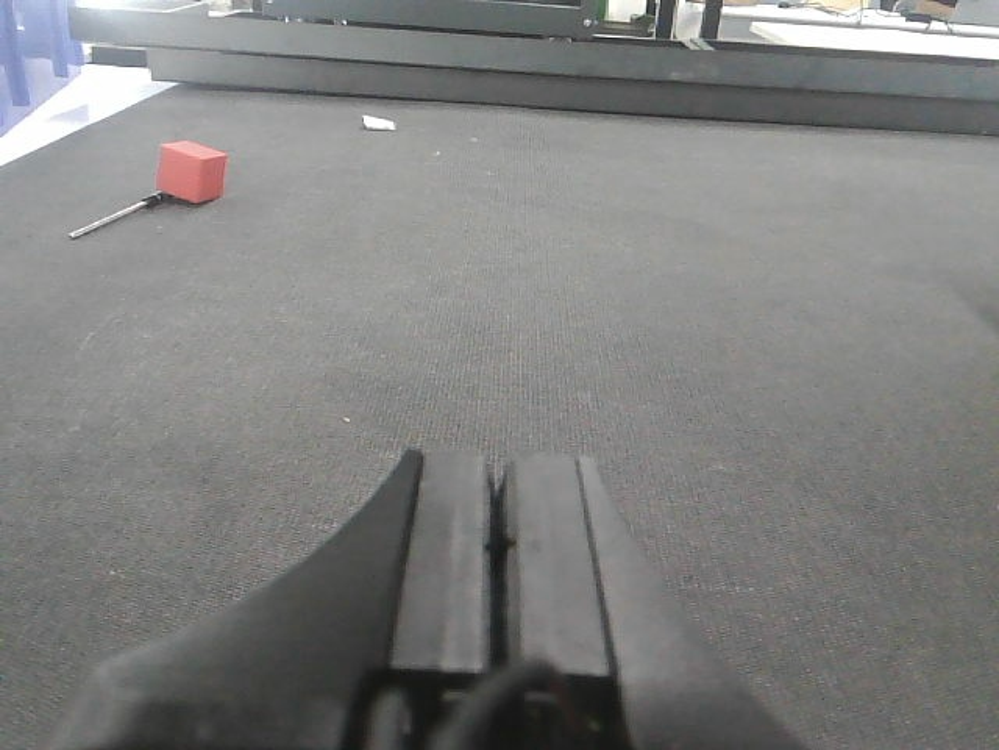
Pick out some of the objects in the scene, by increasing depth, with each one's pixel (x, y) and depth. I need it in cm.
- red cube: [189, 171], 56.3 cm
- small white object: [370, 122], 83.0 cm

